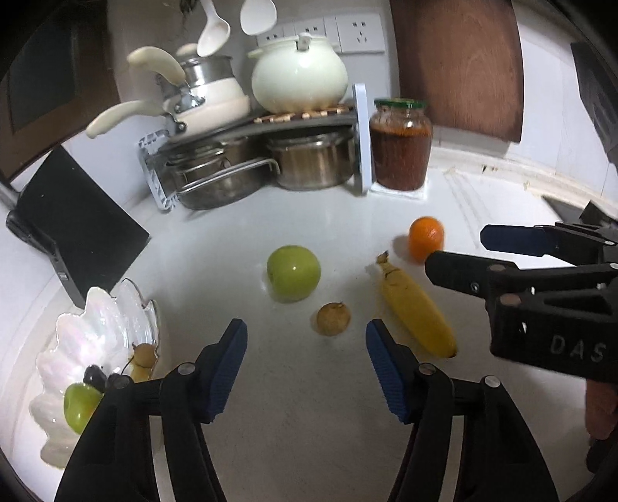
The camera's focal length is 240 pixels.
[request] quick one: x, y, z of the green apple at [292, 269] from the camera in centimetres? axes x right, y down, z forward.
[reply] (-1.1, 0.6, 19.3)
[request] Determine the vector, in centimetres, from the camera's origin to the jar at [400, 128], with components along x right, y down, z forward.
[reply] (13.2, -18.8, 27.5)
